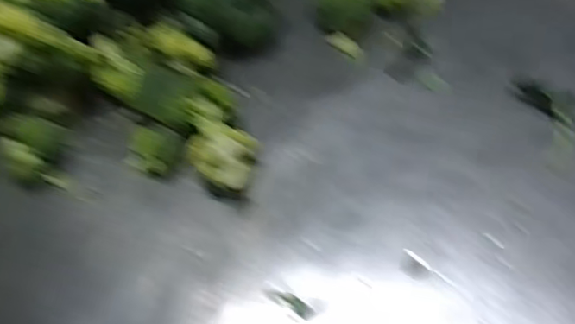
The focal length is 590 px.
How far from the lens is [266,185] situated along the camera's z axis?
616 mm

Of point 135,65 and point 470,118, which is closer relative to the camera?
point 470,118

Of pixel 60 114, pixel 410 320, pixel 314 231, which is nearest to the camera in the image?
pixel 410 320

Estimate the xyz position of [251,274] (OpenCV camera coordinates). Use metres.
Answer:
(-0.032, 0.105, 0.553)

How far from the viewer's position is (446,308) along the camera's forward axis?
1.675 feet

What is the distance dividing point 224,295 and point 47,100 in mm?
314

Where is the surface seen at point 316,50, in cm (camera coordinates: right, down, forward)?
(3.7, -13.3, 73.3)

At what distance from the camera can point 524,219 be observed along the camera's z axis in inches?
21.46

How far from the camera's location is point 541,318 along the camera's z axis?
1.591ft

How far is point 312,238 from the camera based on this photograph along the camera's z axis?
57.0 centimetres

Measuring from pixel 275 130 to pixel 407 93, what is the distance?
154 millimetres

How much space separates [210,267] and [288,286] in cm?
7.9

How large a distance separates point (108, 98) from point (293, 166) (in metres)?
0.235

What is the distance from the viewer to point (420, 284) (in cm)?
52.9

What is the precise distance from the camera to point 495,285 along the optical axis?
512mm

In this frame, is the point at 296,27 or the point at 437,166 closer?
the point at 437,166

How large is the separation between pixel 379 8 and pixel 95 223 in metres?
0.412

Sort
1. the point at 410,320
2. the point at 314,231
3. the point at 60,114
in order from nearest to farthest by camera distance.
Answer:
the point at 410,320, the point at 314,231, the point at 60,114

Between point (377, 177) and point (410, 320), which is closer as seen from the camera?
point (410, 320)

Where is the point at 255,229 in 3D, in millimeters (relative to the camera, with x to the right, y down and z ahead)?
(-29, 67, 585)

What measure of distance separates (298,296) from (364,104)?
0.243 meters

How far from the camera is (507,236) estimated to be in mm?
539

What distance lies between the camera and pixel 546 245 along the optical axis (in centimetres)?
52.4
